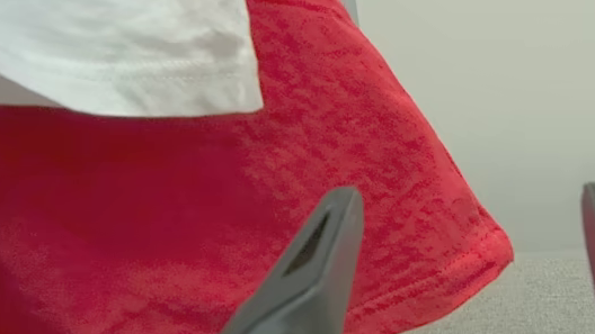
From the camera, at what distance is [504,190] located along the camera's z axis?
2.322ft

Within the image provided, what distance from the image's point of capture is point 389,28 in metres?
0.688

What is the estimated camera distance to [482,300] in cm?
37.9

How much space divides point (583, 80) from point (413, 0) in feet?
0.759

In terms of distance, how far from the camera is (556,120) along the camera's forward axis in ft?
2.130

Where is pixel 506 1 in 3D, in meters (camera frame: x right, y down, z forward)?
(0.242, -0.198, 0.622)

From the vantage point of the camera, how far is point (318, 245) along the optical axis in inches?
3.74

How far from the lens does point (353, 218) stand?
0.104 metres

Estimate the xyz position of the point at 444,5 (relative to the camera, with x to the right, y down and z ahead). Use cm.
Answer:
(17.4, -19.7, 65.2)

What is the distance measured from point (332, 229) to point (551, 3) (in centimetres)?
61.5

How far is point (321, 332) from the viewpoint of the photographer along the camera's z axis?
8.7 centimetres

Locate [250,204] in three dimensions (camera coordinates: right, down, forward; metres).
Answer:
(-0.016, 0.014, 0.218)

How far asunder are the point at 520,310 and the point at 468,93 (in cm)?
38.2

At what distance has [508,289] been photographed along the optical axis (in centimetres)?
38.7

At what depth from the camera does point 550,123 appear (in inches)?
25.71
